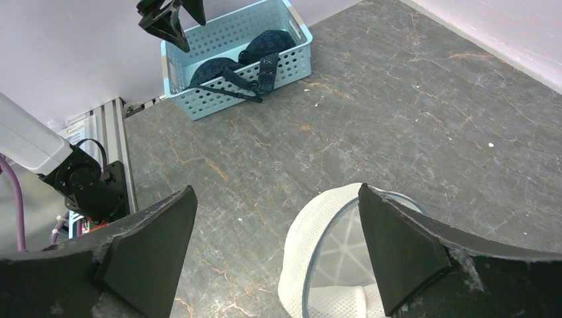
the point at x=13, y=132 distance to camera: 35.1 centimeters
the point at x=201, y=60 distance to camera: 70.1 centimeters
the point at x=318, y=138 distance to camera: 50.5 centimeters
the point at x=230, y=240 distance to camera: 43.7 centimeters
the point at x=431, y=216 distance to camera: 39.2 centimeters
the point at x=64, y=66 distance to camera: 60.8 centimeters
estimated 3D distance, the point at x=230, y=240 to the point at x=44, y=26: 54.5 centimeters
